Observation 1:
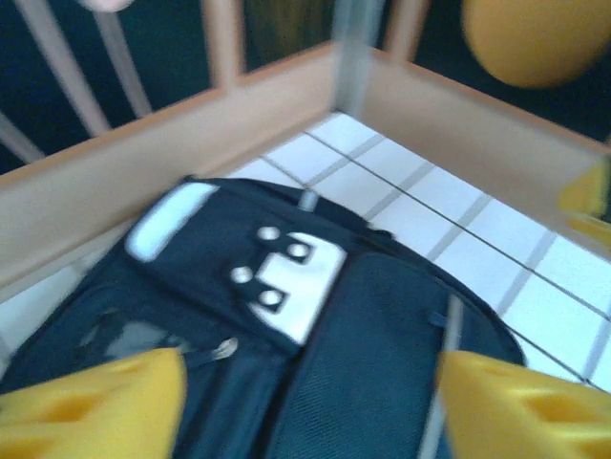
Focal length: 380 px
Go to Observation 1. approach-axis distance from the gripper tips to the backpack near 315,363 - 6.1 inches.
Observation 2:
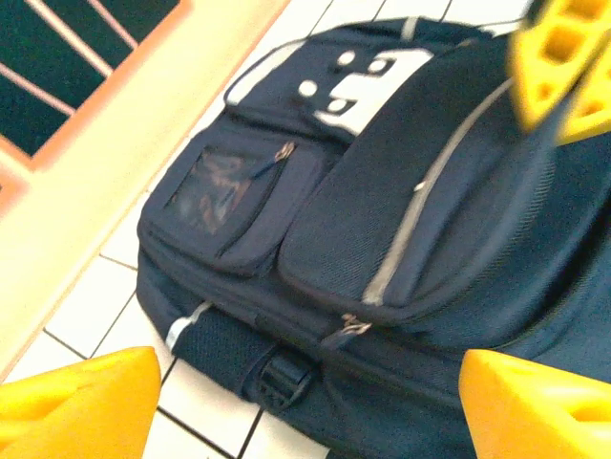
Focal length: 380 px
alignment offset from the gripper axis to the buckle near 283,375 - Left: 0.6 inches / down: 4.7 inches.
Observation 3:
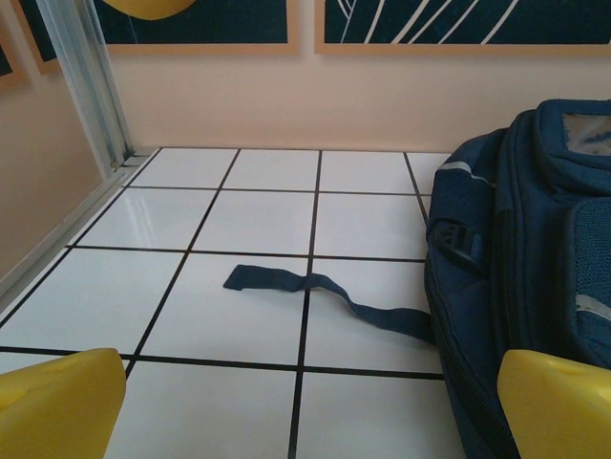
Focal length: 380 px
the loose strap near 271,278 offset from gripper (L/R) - Left: 1.0 inches.
